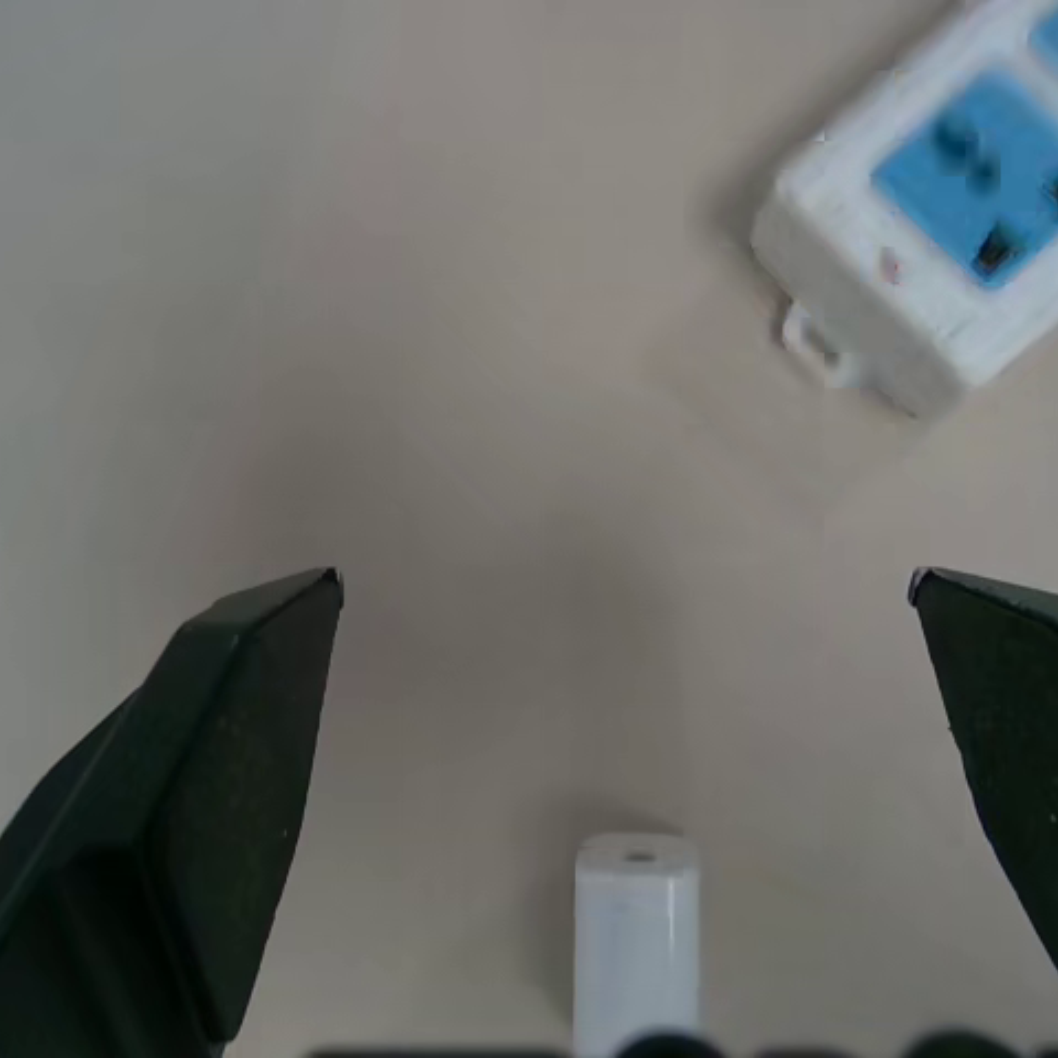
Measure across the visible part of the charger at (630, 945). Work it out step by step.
Actual size ≈ 2.4 cm
Edge pixels: (574, 945), (699, 945)
Apparent size = 699 - 574 = 125 px
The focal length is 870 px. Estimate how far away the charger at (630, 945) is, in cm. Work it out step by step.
Distance from the camera = focal length * actual size / apparent size = 870 * 2.4 / 125 = 16.7 cm
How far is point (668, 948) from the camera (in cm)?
16.2
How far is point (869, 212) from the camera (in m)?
0.169
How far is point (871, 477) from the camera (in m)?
0.194
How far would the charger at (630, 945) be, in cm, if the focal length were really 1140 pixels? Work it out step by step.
Distance from the camera = focal length * actual size / apparent size = 1140 * 2.4 / 125 = 21.9 cm
